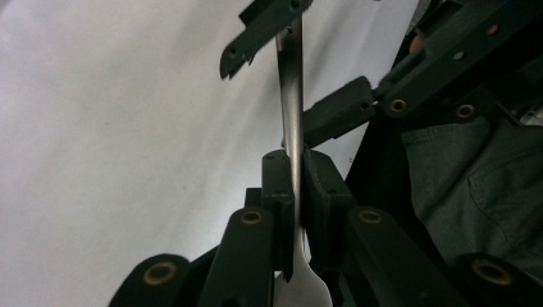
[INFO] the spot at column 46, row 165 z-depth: 14.5 cm
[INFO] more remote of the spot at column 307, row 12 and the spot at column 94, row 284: the spot at column 307, row 12
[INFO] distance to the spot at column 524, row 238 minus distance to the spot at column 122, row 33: 7.8 cm
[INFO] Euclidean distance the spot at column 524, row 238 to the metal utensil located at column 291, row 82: 27.3 cm
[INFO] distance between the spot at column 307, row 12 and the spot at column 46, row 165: 18.2 cm
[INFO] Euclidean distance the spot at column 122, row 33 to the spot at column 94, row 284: 14.0 cm
